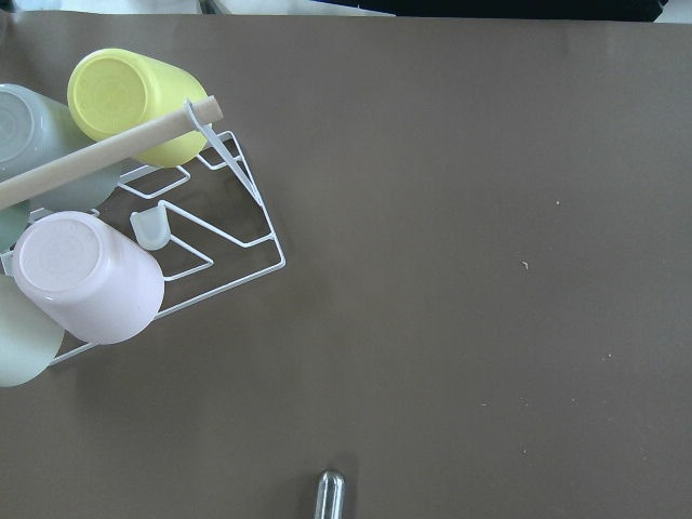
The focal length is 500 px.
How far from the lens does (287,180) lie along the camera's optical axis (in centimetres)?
45.4

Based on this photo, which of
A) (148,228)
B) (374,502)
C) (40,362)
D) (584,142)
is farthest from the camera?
(584,142)

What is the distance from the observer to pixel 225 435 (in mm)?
420

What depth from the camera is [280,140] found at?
46.0cm

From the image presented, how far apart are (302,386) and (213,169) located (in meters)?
0.207

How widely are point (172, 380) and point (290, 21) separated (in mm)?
347

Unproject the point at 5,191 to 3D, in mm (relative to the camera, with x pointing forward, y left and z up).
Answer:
(278, 189, 39)

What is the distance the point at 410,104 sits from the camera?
462 millimetres

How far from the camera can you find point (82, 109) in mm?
300

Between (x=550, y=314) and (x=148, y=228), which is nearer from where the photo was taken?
(x=148, y=228)

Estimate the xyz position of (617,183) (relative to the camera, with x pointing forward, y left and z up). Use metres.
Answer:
(0.446, -0.241, 0.070)

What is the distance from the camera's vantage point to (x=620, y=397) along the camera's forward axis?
1.371 feet

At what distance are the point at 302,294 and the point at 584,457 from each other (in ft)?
0.884

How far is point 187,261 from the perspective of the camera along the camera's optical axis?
0.442 meters

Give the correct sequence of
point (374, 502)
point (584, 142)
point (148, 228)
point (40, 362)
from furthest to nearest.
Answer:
point (584, 142)
point (374, 502)
point (40, 362)
point (148, 228)

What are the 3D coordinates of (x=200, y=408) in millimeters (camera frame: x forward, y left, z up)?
(424, 123, -123)

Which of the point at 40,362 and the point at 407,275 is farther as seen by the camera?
the point at 407,275

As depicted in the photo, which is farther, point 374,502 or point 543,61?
point 543,61

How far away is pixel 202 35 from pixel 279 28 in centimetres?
7.3

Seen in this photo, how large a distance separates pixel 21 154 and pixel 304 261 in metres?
0.222

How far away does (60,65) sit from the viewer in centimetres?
47.6

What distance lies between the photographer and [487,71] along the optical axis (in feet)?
1.527

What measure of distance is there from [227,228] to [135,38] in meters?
0.210
